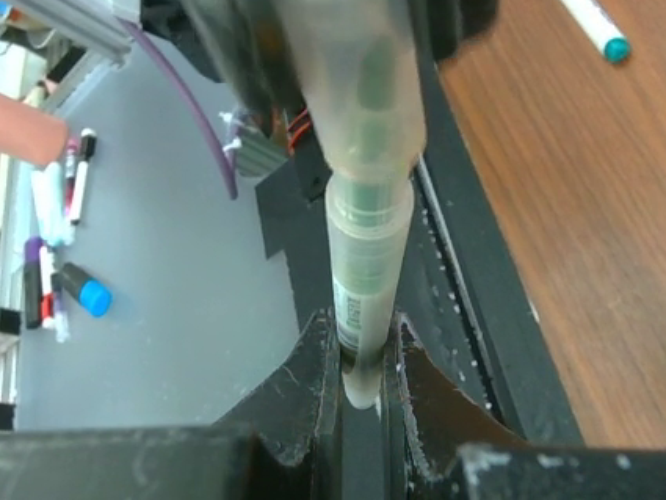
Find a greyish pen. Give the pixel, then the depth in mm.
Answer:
(367, 248), 90 mm

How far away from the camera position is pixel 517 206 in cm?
32.2

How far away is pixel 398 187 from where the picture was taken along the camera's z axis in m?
0.079

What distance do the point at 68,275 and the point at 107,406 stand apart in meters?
0.156

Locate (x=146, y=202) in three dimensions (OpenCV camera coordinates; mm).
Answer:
(-173, -44, 584)

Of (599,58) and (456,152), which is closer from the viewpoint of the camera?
(599,58)

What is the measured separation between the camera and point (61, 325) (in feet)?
2.045

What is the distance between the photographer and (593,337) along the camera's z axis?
27.5 centimetres

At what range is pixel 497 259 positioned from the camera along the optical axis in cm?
32.1

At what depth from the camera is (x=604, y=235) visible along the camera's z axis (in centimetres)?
28.5

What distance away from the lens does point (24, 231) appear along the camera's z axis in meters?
0.768

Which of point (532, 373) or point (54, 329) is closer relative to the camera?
point (532, 373)

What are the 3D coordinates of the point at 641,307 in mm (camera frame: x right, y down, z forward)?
(137, 26, 264)

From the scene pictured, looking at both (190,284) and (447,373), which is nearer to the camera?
(447,373)

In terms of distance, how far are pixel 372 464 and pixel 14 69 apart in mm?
2827

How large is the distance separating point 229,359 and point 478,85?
0.815ft

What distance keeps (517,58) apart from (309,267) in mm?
182

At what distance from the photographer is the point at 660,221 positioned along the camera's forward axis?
0.881 feet
